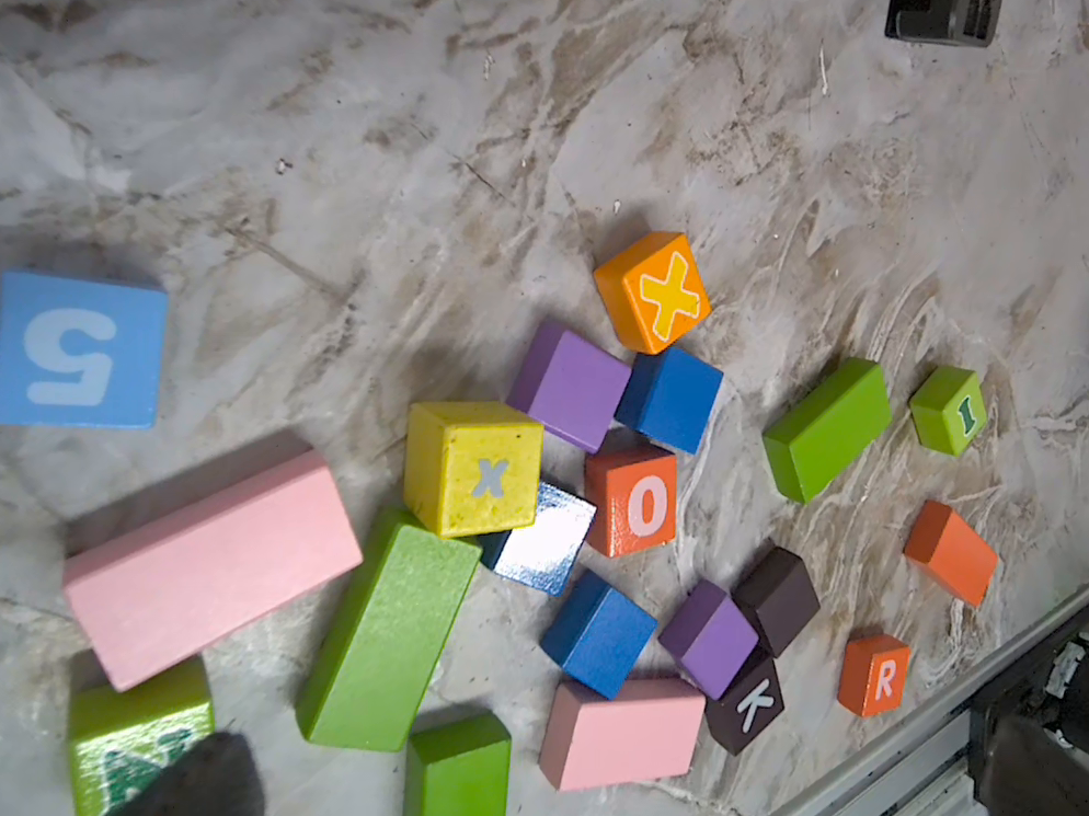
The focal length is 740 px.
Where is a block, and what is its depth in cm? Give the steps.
Pixel: (81, 332)
Edge pixels: (72, 425), (85, 280)
Size in pixels = sqrt((85 - 72)^2 + (425 - 280)^2) = 146 px
Real size: about 3.0 cm
Depth = focal length * real size / size in pixels = 740 * 3.0 / 146 = 15.2 cm
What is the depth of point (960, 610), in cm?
41.4
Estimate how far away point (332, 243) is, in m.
0.200
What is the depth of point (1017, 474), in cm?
42.9
